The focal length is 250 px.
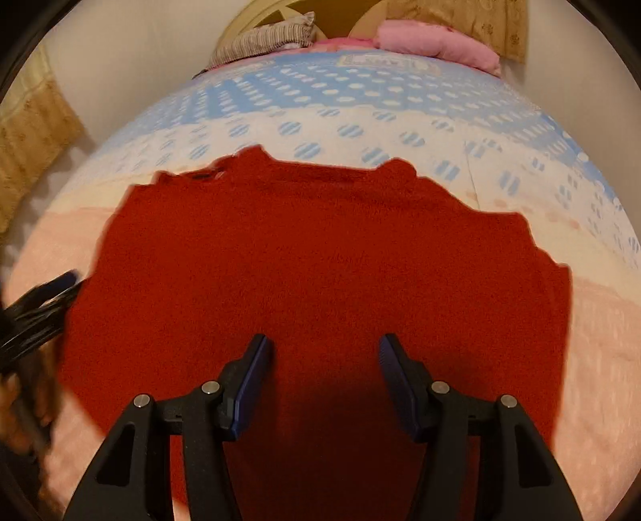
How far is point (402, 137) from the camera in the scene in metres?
0.228

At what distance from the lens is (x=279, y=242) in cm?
15.7

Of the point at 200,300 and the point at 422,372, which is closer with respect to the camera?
the point at 422,372

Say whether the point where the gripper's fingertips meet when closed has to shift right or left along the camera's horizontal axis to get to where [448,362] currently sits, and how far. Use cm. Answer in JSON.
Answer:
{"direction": "right", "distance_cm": 6.4}

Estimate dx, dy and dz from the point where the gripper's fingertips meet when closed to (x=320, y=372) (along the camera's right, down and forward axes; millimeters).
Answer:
(-2, 11, -15)

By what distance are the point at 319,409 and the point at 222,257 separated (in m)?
0.111

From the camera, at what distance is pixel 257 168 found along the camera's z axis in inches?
7.95

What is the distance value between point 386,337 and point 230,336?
82mm

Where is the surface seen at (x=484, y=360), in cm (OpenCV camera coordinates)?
(8.6, 4.5, 10.6)

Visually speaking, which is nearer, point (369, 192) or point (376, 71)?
point (369, 192)

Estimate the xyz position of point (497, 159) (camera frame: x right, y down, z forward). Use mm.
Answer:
(196, -132, 202)

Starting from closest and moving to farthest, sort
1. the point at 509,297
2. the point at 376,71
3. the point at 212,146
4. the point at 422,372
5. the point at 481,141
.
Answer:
the point at 422,372
the point at 509,297
the point at 481,141
the point at 212,146
the point at 376,71

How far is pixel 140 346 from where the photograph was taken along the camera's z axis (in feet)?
0.414

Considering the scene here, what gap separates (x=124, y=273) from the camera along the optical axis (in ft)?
0.520

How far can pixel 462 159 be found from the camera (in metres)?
0.202

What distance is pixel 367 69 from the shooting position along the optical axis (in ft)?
1.426

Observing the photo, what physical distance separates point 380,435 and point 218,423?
0.073m

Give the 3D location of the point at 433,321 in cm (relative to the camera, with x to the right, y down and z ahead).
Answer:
(6.0, 2.4, 12.2)

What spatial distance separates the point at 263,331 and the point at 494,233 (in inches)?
6.73

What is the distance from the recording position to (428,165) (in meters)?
0.201

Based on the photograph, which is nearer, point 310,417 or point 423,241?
point 310,417

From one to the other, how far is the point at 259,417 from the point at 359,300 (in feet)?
0.264

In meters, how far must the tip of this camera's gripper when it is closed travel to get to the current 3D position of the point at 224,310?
0.061

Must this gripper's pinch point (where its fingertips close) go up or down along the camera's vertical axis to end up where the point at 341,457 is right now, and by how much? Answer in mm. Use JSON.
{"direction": "down", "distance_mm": 47}

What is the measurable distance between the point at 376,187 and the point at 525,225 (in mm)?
129

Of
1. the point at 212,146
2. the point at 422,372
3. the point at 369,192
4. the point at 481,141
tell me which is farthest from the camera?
the point at 212,146

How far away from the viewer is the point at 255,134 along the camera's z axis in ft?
0.857
